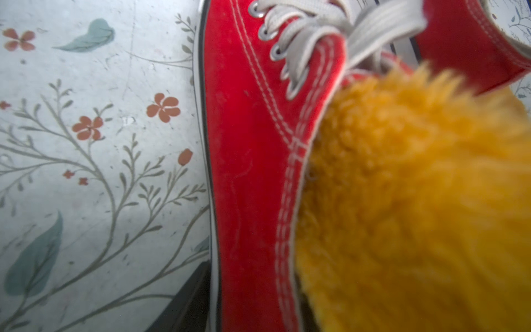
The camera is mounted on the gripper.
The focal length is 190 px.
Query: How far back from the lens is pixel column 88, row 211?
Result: 9 centimeters.
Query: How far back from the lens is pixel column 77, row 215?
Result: 9 centimeters.
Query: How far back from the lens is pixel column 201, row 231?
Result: 10 centimeters.
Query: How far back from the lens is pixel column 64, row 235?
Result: 8 centimeters.
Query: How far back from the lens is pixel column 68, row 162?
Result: 9 centimeters.
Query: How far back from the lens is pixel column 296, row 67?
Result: 6 centimeters.
